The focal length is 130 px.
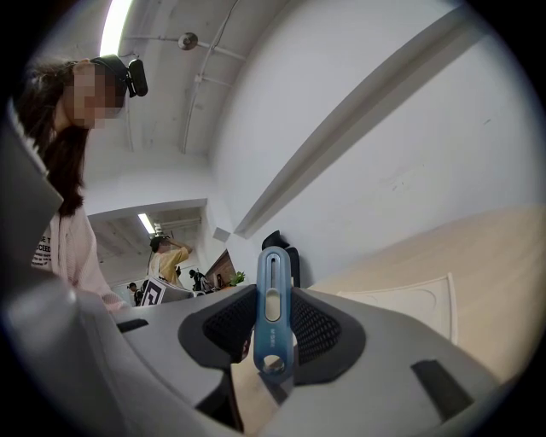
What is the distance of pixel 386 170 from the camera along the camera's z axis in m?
0.512

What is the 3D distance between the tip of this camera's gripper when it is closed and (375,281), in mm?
484

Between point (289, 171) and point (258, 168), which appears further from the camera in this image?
point (258, 168)

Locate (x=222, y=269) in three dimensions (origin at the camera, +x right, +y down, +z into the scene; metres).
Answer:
(-1.495, 1.397, 3.335)

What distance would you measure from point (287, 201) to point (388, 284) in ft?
2.901

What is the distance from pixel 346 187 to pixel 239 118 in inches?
51.07

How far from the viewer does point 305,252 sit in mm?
1019

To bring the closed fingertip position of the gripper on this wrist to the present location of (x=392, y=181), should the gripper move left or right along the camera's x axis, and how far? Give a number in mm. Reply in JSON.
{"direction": "right", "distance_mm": 592}

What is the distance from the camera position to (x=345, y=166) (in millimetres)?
669

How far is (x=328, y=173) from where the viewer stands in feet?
2.482

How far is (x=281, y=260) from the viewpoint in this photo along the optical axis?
0.111 m

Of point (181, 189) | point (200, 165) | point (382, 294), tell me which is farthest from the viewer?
point (200, 165)

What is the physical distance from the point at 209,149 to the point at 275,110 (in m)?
1.802

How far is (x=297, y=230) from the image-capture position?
3.439ft

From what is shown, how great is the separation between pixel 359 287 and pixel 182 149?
286.5cm

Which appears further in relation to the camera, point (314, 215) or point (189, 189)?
point (189, 189)

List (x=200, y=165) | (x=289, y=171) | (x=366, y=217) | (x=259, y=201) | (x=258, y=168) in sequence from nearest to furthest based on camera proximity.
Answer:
(x=366, y=217) → (x=289, y=171) → (x=258, y=168) → (x=259, y=201) → (x=200, y=165)

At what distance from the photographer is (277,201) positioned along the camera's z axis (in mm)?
1161

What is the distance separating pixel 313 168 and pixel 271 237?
71.5 centimetres

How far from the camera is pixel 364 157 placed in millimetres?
577

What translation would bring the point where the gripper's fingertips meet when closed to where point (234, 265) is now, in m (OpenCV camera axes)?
(-0.621, 0.651, 1.739)

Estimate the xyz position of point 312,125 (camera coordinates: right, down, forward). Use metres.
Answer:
(0.207, -0.527, 0.608)

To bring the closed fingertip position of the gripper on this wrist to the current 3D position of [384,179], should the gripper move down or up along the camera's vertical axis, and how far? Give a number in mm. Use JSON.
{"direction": "up", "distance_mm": 258}

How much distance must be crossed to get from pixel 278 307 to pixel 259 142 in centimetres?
114.0

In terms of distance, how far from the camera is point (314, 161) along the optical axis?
2.672ft

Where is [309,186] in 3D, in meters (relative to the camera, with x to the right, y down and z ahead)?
(0.241, -0.237, 0.887)
